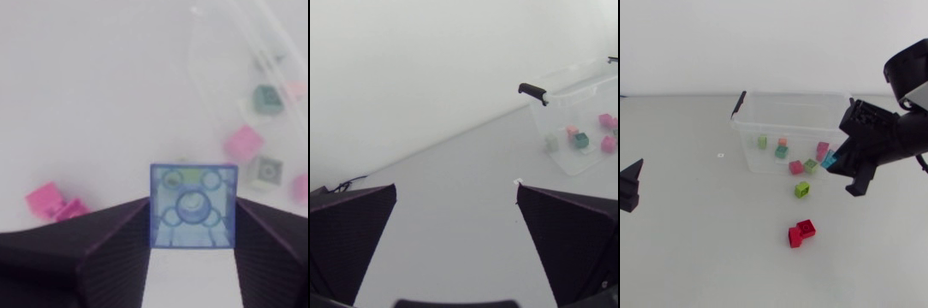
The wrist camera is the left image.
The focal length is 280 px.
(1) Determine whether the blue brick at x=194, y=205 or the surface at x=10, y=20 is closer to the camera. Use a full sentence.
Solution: Of the blue brick at x=194, y=205 and the surface at x=10, y=20, the camera is closer to the blue brick at x=194, y=205.
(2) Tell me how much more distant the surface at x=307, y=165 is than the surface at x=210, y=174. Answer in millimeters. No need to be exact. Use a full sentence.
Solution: The depth of the surface at x=307, y=165 exceeds that of the surface at x=210, y=174 by 62 millimetres.
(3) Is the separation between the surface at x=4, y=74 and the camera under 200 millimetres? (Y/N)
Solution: N
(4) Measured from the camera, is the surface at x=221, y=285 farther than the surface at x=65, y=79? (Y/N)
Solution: N
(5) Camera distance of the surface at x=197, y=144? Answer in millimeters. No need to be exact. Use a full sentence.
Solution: Relative to the camera, the surface at x=197, y=144 sits at a depth of 303 millimetres.
